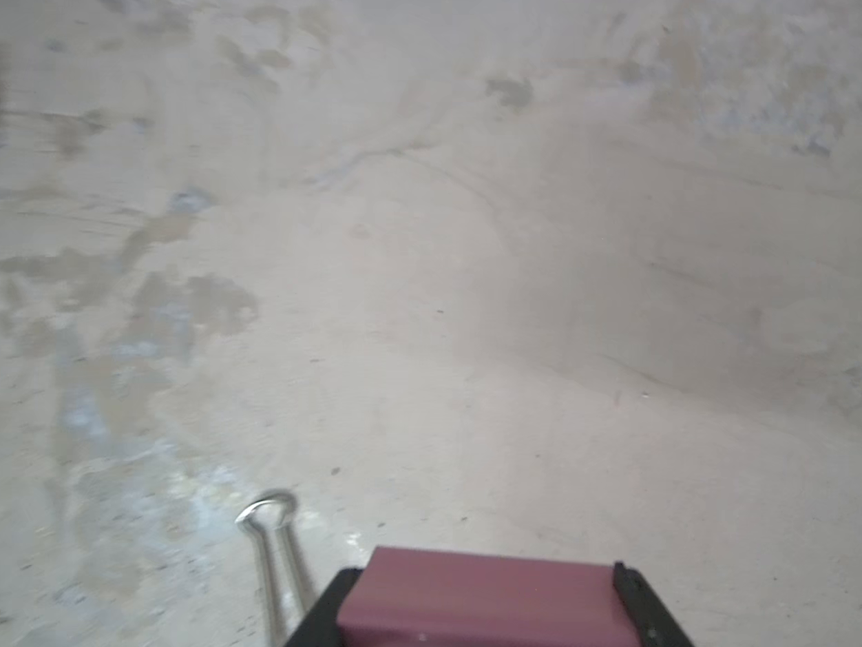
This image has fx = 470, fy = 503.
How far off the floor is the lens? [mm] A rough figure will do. 200
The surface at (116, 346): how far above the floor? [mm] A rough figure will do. 0
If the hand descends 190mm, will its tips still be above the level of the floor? nope
